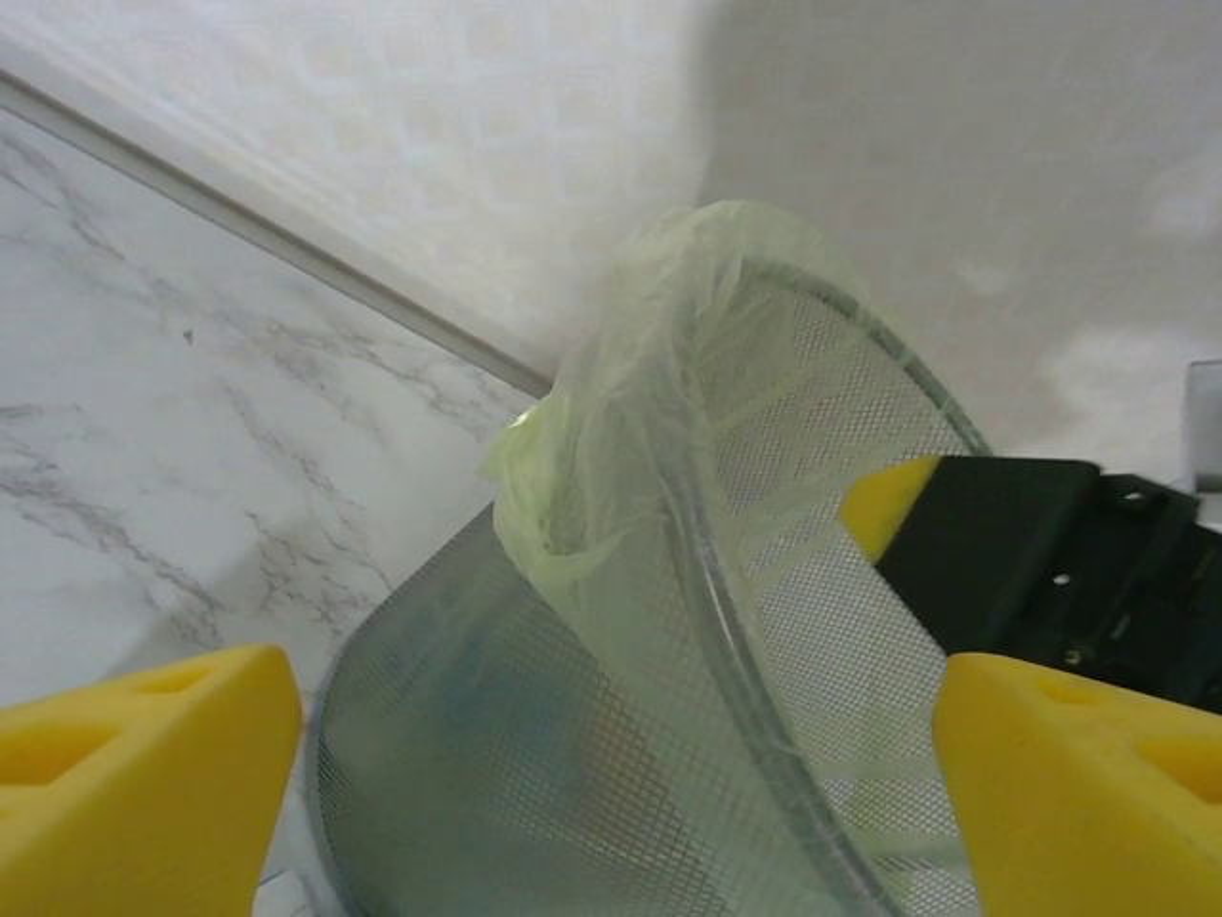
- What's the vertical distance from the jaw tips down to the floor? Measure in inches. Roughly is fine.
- approximately 12 inches
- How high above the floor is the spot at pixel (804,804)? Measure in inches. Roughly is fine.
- approximately 11 inches
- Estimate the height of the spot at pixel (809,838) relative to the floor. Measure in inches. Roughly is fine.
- approximately 11 inches
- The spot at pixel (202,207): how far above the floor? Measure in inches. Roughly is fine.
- approximately 0 inches
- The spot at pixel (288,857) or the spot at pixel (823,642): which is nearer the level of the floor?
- the spot at pixel (288,857)
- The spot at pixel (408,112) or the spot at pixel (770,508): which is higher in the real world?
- the spot at pixel (770,508)
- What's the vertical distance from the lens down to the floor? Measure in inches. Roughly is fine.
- approximately 15 inches
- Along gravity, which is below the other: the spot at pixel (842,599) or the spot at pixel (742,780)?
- the spot at pixel (842,599)
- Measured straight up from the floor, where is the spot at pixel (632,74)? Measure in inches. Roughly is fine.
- approximately 9 inches
